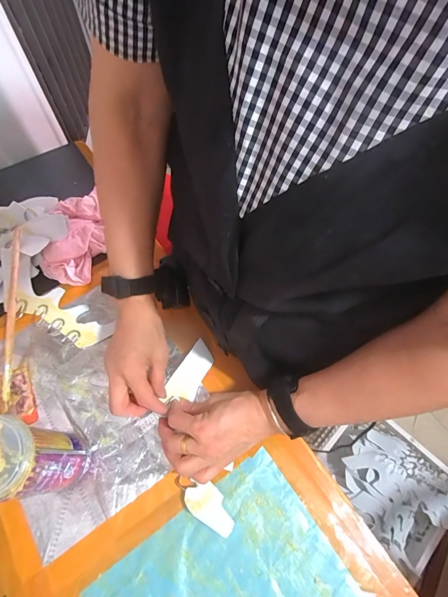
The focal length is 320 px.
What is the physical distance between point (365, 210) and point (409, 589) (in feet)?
1.30

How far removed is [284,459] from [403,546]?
643mm

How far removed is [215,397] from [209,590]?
189mm

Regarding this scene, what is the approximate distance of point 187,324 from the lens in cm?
45.2

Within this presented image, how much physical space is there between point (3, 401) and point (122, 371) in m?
0.19

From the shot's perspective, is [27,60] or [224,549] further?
[27,60]

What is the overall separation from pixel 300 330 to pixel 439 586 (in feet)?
2.99

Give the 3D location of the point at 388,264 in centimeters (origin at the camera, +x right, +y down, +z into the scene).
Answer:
(9.6, -2.0, 18.7)

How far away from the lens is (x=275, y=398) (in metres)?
0.34

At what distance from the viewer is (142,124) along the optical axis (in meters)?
0.32

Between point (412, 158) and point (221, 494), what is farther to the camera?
point (221, 494)

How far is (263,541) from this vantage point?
34.7 cm

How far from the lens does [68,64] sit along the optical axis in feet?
2.90

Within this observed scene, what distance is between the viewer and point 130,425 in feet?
1.36

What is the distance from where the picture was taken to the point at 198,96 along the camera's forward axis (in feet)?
0.69

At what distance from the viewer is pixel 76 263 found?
1.717 feet

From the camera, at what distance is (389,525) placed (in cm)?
75.9

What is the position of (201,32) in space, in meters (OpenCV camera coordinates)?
(-0.013, -0.152, 0.184)

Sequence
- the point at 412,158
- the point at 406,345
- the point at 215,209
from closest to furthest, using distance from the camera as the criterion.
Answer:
the point at 412,158 < the point at 215,209 < the point at 406,345

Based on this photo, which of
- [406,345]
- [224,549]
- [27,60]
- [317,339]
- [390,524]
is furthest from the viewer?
[390,524]

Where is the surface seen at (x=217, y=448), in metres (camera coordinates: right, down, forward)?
(-0.006, 0.163, 0.348)

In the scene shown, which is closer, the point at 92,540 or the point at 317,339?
the point at 317,339

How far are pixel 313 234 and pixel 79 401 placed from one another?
1.246ft
